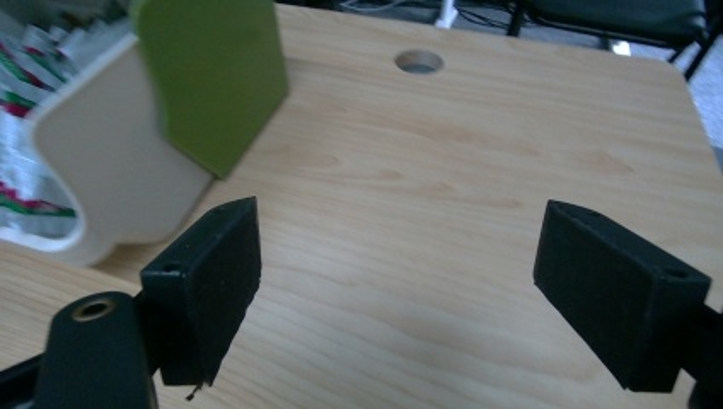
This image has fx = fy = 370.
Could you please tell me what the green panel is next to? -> The green panel is right next to the white container on the left.
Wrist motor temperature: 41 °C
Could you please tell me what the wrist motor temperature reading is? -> The wrist motor temperature is 41 °C.
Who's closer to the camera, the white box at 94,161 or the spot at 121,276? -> The white box at 94,161
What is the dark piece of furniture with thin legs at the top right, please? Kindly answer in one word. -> Chair
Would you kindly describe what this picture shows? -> Two black gripper fingers are held over a light wooden tabletop, with a white container of packets and a green panel on the left and part of a dark chair in the background.
